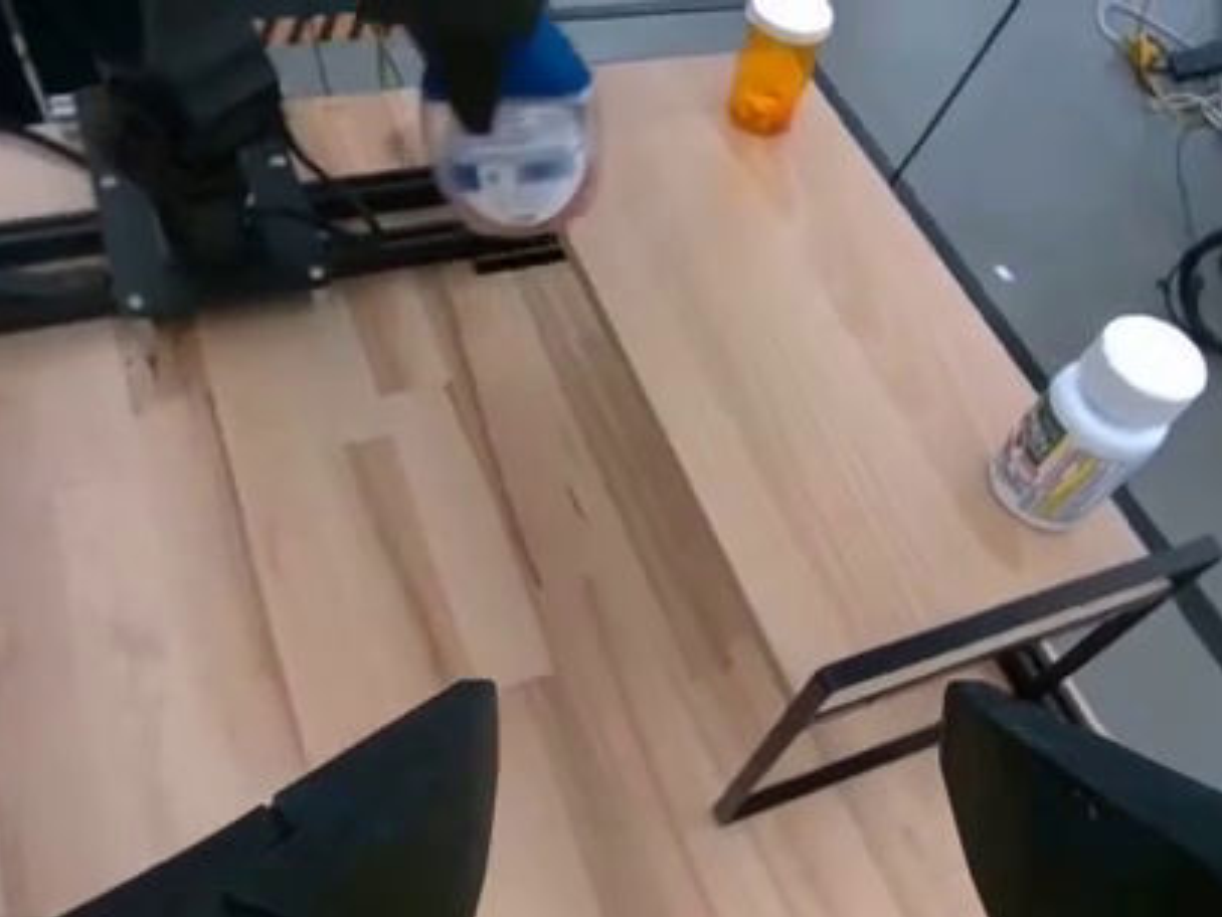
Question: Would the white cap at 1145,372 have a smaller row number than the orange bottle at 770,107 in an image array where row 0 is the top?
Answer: no

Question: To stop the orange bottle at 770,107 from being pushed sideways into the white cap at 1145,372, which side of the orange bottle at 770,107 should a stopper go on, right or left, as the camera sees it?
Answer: right

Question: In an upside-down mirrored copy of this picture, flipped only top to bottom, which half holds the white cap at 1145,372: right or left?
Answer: right

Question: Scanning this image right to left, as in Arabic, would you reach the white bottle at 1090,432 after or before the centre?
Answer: before

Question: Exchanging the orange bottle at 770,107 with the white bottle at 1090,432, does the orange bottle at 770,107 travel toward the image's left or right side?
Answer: right

